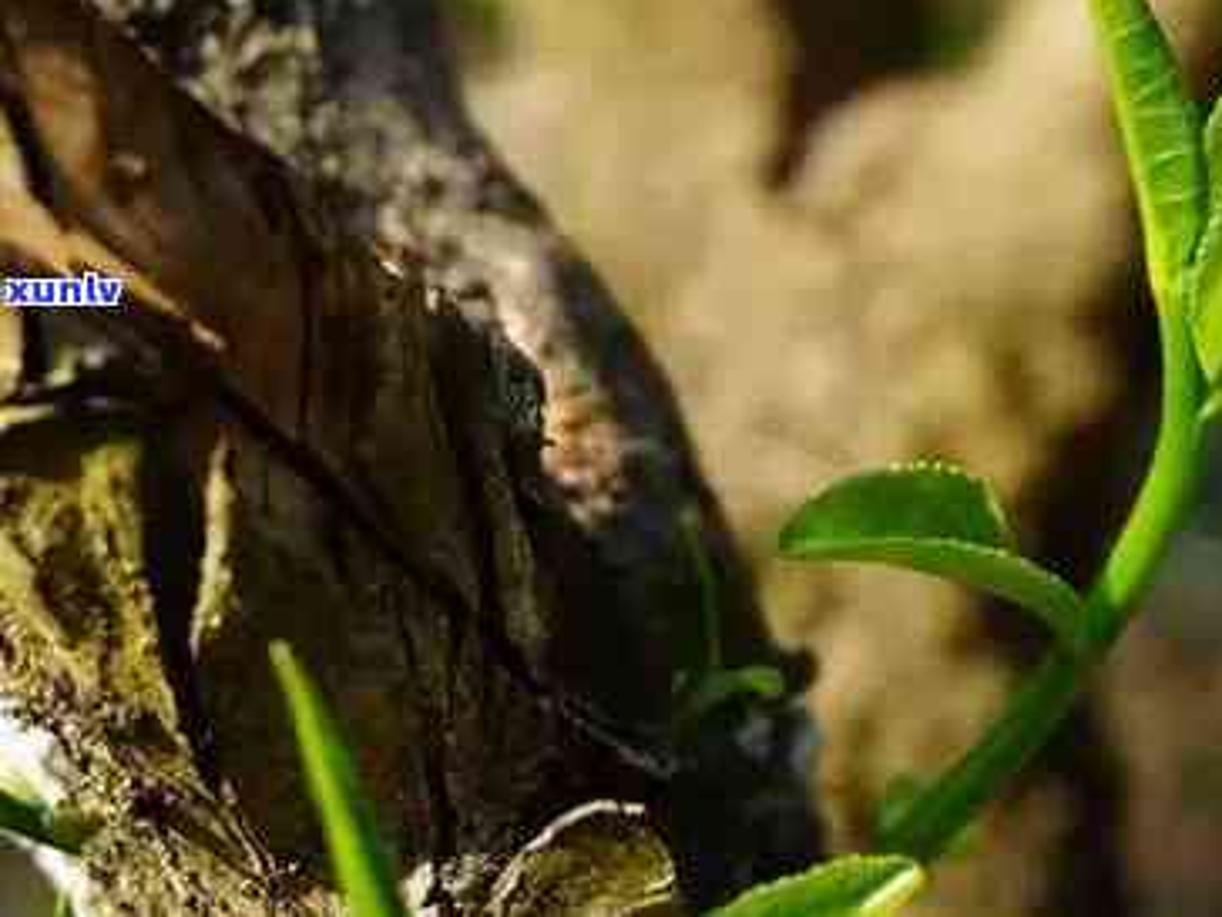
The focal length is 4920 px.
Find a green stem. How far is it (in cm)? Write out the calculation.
Location: (1096, 619)
Edge pixels: (928, 861), (1203, 377)
Size in pixels = sqrt((1203 - 928)^2 + (861 - 377)^2) = 557 px
Real size: about 3.4 cm
Depth = focal length * real size / size in pixels = 4920 * 3.4 / 557 = 30.0 cm
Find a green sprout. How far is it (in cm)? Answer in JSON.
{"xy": [1203, 334], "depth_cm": 29.2}
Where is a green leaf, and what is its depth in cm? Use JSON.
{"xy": [1136, 78], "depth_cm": 28.2}
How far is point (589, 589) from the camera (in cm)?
30.0
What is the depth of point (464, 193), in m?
0.326
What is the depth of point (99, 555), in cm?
25.7
